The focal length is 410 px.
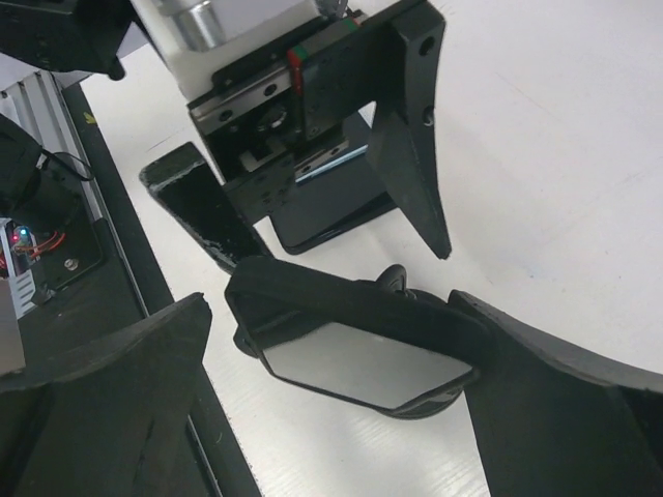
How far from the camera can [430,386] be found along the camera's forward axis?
134mm

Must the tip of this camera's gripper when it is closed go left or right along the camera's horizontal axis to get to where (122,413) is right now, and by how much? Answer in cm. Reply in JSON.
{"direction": "left", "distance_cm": 4.5}

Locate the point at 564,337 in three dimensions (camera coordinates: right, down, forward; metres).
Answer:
(0.194, 0.070, 0.336)

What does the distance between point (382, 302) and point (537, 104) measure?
1.413ft

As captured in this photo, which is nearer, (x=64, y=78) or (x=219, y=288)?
(x=219, y=288)

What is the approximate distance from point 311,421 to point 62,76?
669 millimetres

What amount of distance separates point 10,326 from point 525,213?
0.56m

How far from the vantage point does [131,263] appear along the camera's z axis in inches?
17.75

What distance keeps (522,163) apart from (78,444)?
1.432ft

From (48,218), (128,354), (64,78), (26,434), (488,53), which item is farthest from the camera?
(64,78)

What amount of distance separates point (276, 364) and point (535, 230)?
319mm

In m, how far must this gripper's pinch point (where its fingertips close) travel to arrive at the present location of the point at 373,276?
0.24

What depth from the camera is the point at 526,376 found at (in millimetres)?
89

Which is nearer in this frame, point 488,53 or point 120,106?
point 488,53

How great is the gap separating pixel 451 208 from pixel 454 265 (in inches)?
2.45

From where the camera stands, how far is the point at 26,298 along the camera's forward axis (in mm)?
451

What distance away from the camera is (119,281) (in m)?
0.44

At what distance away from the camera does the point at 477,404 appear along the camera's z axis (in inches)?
4.73

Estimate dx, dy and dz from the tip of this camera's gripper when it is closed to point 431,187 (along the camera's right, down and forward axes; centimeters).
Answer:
(5.0, -5.0, 5.0)

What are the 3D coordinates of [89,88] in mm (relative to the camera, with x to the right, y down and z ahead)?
(-366, -250, 603)

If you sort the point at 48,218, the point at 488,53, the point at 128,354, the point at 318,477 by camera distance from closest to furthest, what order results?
the point at 128,354
the point at 318,477
the point at 48,218
the point at 488,53

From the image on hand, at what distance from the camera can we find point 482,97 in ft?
1.50

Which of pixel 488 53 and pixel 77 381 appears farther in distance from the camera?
pixel 488 53

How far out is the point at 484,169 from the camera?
1.372 ft

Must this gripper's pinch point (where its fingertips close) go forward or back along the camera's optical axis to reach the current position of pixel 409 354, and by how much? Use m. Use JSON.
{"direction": "back", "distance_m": 0.035}

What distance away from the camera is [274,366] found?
153 millimetres

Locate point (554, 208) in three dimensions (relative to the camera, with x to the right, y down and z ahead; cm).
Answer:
(21.4, -4.4, 38.6)
